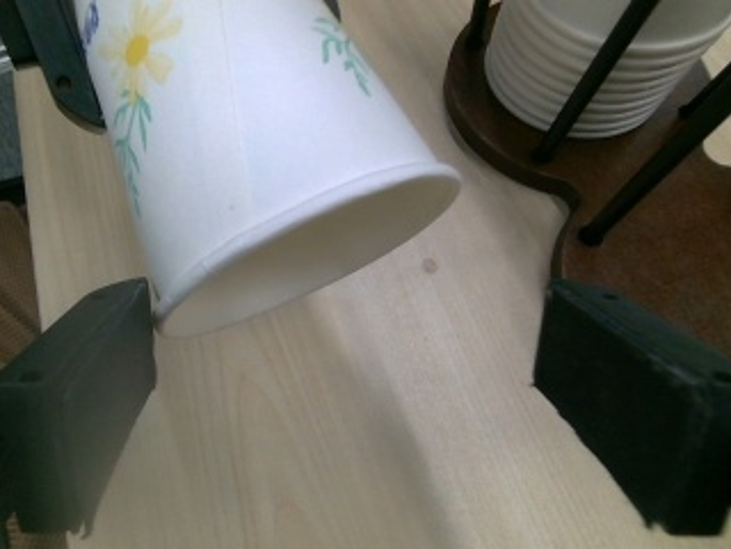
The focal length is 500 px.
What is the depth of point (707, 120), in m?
0.122
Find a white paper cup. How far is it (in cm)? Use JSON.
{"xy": [286, 177], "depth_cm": 7.3}
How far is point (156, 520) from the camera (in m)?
0.160
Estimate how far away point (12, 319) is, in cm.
28.0
